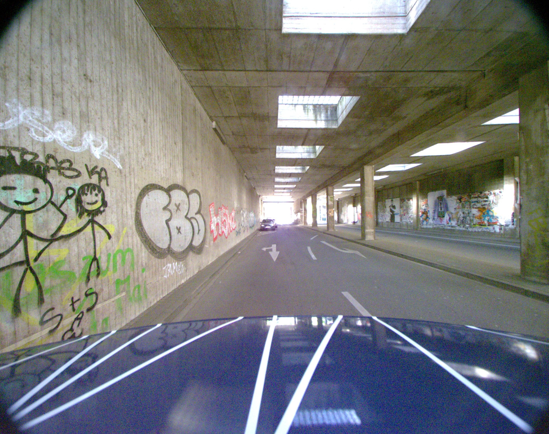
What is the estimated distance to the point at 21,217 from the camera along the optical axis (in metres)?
1.64

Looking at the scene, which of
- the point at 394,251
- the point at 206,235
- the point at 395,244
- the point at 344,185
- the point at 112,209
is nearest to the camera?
the point at 112,209

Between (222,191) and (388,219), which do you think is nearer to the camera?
(222,191)

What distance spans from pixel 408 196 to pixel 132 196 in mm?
22470

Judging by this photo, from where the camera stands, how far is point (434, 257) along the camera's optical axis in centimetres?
659

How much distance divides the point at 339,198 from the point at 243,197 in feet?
95.9

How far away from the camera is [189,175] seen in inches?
193

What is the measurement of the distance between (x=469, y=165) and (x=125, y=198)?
60.6 feet

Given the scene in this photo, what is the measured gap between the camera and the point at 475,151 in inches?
407

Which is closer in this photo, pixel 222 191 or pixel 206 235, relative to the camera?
pixel 206 235

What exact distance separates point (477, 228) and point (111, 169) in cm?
1854

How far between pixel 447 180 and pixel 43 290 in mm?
20366

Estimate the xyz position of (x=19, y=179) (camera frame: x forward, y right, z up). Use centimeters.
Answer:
(163, -217, 34)

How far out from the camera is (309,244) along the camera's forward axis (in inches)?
448

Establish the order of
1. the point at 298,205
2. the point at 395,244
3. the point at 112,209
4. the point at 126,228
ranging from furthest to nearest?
the point at 298,205 → the point at 395,244 → the point at 126,228 → the point at 112,209

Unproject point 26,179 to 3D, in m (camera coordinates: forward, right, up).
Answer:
(1.66, -2.14, 0.34)

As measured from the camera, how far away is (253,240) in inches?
564

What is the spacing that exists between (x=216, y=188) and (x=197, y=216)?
210cm

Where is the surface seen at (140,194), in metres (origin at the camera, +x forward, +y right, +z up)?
(3.09, -2.17, 0.40)

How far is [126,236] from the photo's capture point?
2807 millimetres

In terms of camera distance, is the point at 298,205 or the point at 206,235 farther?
the point at 298,205

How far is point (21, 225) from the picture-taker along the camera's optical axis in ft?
5.39

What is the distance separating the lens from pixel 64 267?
1971 mm
